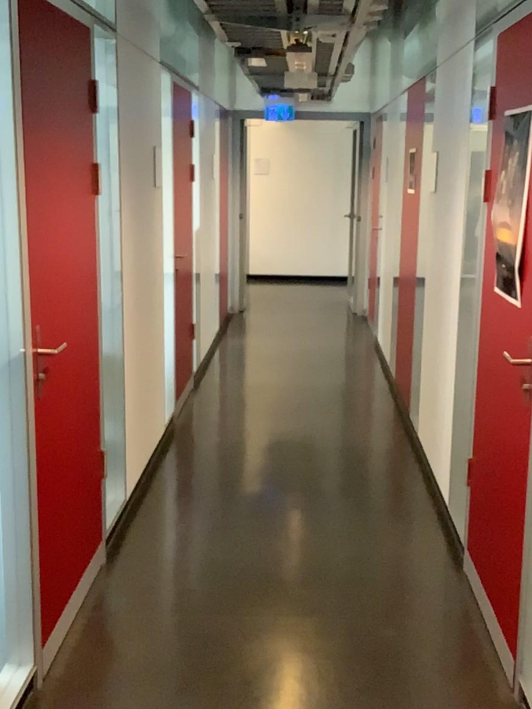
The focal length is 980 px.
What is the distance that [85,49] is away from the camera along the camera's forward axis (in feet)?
11.6

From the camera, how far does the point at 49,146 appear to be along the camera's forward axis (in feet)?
10.1

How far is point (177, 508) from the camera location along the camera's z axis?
464 centimetres

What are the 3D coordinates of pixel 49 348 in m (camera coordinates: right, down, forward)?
(-0.68, -0.02, 3.10)

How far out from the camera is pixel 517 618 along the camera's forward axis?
3063 mm

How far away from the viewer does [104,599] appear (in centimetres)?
371

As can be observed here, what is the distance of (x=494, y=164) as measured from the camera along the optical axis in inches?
129

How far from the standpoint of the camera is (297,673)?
3.17 metres

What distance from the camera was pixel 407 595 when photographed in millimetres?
3753

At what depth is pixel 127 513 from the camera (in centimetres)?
454

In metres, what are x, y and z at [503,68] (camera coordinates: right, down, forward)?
(0.78, -0.94, 3.20)

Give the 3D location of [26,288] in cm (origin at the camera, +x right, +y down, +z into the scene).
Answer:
(-69, -19, 285)

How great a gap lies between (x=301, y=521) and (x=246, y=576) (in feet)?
2.07
